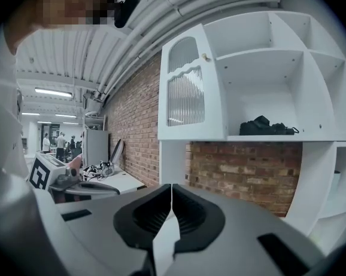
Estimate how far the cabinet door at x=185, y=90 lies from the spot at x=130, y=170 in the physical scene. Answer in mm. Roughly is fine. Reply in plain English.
Estimated: 1350 mm.
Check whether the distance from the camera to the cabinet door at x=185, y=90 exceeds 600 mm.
no
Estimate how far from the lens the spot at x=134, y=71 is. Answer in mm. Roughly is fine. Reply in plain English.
1404 mm, roughly.
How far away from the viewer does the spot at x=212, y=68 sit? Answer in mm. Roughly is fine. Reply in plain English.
The camera is 274 mm from the spot at x=212, y=68.
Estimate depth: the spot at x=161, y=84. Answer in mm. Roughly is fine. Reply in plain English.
The spot at x=161, y=84 sits about 444 mm away.
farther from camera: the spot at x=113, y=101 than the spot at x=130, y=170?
yes
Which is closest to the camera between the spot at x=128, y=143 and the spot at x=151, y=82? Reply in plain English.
The spot at x=151, y=82 is nearer.
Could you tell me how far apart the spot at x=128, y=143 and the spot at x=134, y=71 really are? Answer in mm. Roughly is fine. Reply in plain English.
Roughly 1348 mm in a straight line.
